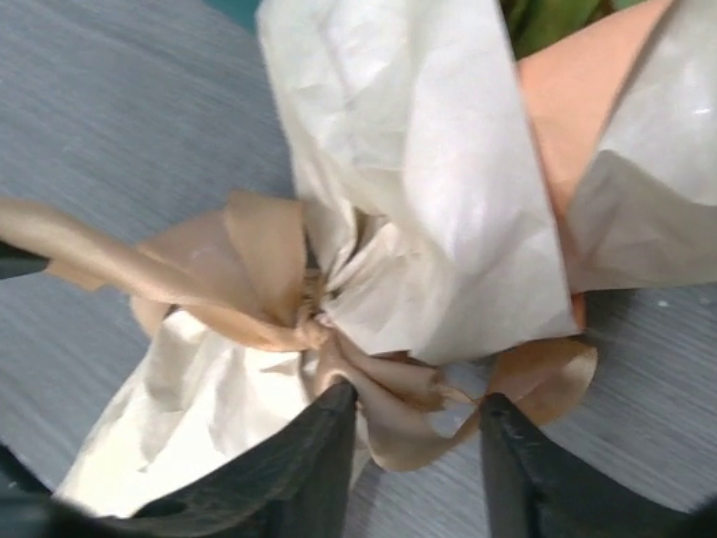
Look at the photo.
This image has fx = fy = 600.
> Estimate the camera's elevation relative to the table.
19.6 centimetres
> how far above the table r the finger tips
6.3 centimetres
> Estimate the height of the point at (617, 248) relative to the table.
5.8 centimetres
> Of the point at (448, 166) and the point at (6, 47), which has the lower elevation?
the point at (6, 47)
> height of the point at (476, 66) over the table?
8.9 centimetres
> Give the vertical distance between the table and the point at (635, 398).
0.0 centimetres
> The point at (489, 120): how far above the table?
8.8 centimetres
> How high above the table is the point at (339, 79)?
7.8 centimetres
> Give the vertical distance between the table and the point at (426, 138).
8.9 centimetres
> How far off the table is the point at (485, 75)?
8.9 centimetres
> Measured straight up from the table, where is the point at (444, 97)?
8.9 centimetres
